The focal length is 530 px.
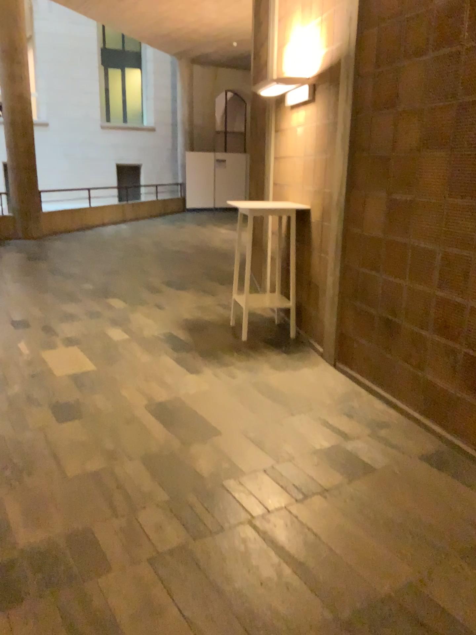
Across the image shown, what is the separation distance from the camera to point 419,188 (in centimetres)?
303

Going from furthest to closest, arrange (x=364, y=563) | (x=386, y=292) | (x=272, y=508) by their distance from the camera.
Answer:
(x=386, y=292), (x=272, y=508), (x=364, y=563)

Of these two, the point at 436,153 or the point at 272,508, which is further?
the point at 436,153

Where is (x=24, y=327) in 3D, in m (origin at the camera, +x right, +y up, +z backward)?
(-1.97, -0.11, -4.89)

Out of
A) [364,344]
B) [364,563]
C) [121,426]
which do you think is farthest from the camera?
[364,344]

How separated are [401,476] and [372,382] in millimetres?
1042

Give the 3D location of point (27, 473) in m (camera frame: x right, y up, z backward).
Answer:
(-1.04, -0.78, -2.62)

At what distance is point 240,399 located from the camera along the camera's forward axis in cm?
352

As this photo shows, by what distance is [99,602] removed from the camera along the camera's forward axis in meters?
1.86

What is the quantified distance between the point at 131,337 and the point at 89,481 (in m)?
2.21

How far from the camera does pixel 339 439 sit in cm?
303

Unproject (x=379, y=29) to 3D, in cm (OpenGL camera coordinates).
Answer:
(87, 177, -329)

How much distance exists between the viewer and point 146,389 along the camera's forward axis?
3.64 meters

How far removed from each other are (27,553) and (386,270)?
251cm

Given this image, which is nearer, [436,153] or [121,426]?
[436,153]

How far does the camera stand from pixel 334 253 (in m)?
3.94

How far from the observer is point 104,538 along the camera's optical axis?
7.15ft

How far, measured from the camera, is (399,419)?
3.27 meters

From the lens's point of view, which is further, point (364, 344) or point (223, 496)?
point (364, 344)

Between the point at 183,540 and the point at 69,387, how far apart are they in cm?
181

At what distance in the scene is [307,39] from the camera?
3.99 meters

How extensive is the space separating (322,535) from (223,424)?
1078 millimetres

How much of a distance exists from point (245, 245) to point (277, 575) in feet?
10.1
